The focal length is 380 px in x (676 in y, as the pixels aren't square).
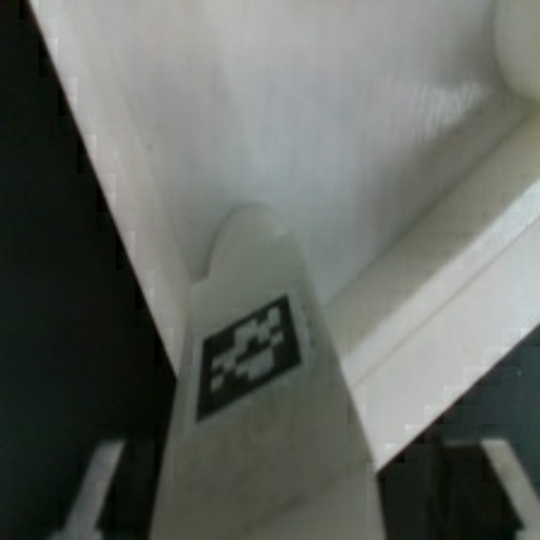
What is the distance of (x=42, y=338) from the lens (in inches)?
5.43

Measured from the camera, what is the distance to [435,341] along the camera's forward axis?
0.125m

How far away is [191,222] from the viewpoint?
136 millimetres

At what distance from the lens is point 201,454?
65 millimetres

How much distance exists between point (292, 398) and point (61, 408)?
0.115 m

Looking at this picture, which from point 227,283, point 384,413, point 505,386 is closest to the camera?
point 227,283

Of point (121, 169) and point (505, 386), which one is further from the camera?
point (505, 386)

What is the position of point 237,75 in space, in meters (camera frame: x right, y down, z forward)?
(-0.012, -0.036, 0.129)

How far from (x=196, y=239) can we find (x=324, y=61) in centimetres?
5.7

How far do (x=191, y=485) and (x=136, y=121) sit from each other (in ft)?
0.288

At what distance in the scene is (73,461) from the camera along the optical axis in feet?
0.484

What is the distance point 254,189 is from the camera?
0.448ft

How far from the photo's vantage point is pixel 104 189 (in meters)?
0.106

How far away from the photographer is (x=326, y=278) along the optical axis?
14.5cm

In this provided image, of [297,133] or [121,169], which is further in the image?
[297,133]

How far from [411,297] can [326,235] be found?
34 mm

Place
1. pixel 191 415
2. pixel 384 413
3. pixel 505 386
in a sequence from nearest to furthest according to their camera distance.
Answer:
pixel 191 415
pixel 384 413
pixel 505 386

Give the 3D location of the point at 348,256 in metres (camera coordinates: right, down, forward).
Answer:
(0.028, -0.002, 0.145)

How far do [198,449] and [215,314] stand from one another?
0.103ft

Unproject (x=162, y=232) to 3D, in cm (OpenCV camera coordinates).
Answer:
(-3.6, -0.6, 12.3)

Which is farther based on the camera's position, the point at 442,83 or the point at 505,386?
the point at 505,386

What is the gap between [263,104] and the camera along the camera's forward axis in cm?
13.2
